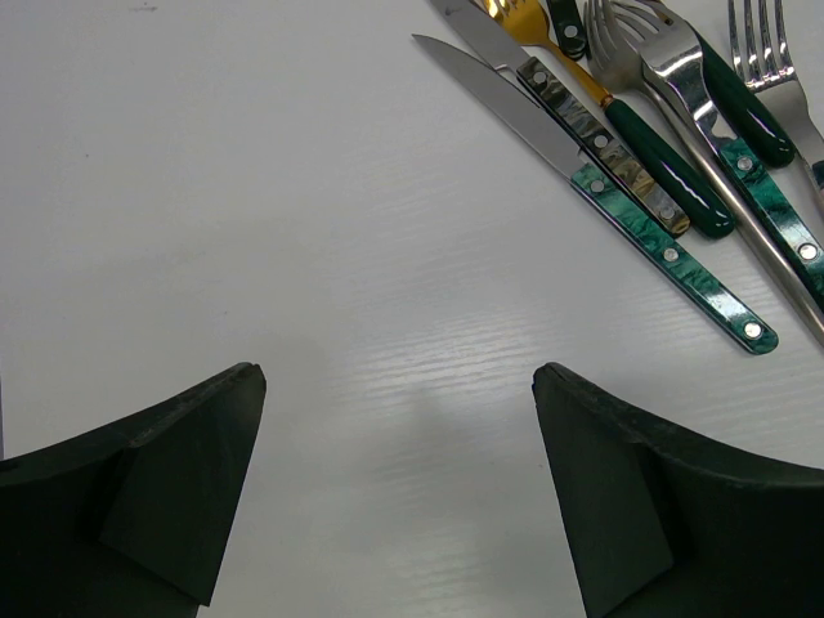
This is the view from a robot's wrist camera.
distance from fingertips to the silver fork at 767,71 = 22.3 cm
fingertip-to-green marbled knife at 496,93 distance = 17.6 cm
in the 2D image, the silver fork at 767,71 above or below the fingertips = above
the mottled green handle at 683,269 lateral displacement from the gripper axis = 12.5 cm right
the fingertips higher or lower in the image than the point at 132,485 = higher
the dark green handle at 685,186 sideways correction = 12.7 cm right
